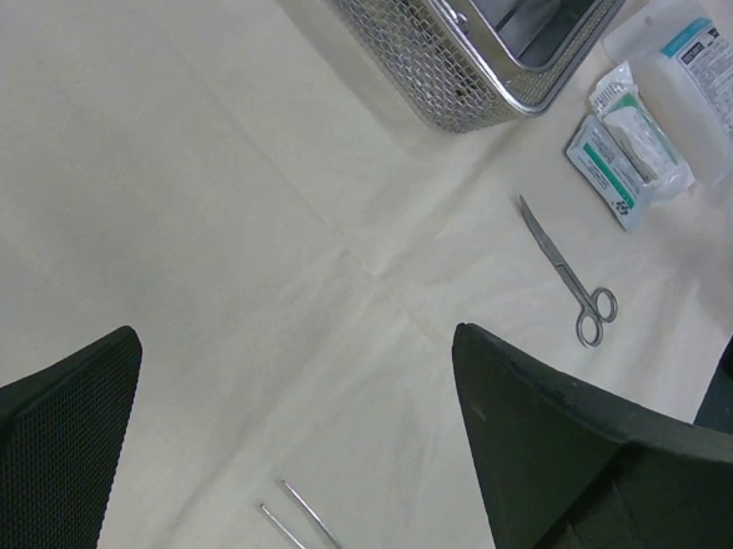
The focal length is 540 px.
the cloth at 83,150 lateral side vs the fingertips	left
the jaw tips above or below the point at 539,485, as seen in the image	above
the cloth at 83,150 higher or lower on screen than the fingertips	higher
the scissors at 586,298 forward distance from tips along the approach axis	16.9 cm
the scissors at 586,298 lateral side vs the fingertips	right
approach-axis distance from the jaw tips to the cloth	13.7 cm
